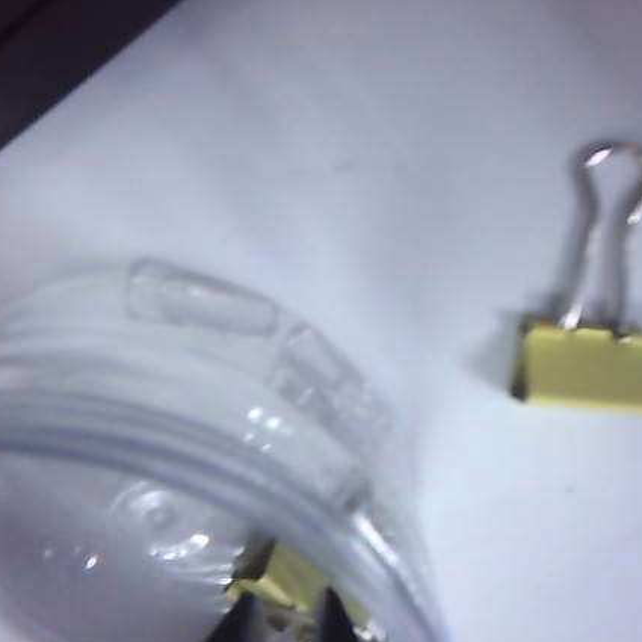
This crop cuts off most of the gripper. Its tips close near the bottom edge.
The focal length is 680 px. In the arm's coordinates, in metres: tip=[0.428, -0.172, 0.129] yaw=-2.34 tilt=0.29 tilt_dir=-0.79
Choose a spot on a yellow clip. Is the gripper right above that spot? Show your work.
Yellow clip: at (275, 579)
Where the gripper would land: (313, 483)
Gap right in the image ≈ -0.007 m
Gap up in the image ≈ -0.019 m
Image right, in the arm's axes = (cos(yaw), sin(yaw)) = (cos(-2.34), sin(-2.34)) = (-0.696, -0.718)
Image up, in the arm's axes = (-sin(yaw), cos(yaw)) = (0.718, -0.696)
Move = gap right × image right + gap up × image up = -0.007 × (-0.696, -0.718) + (-0.019) × (0.718, -0.696) = (-0.009, 0.018) m
Target = tip + move = (0.428, -0.172) + (-0.009, 0.018) = (0.419, -0.154) m
Length of the move = √((-0.009)² + 0.018²) = 0.02012 m
Lined up (within 0.02 m)? 0.02012 ≥ 0.02, so no
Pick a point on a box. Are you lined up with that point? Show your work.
Box: at (168, 428)
Where the gripper would land: (313, 483)
Gap right in the image ≈ -0.027 m
Gap up in the image ≈ 0.012 m
Image right, in the arm's axes = (cos(yaw), sin(yaw)) = (cos(-2.34), sin(-2.34)) = (-0.696, -0.718)
Image up, in the arm's axes = (-sin(yaw), cos(yaw)) = (0.718, -0.696)
Move = gap right × image right + gap up × image up = -0.027 × (-0.696, -0.718) + 0.012 × (0.718, -0.696) = (0.027, 0.011) m
Target = tip + move = (0.428, -0.172) + (0.027, 0.011) = (0.455, -0.161) m
Length of the move = √(0.027² + 0.011²) = 0.029 m
Lined up (within 0.02 m)? 0.029 ≥ 0.02, so no
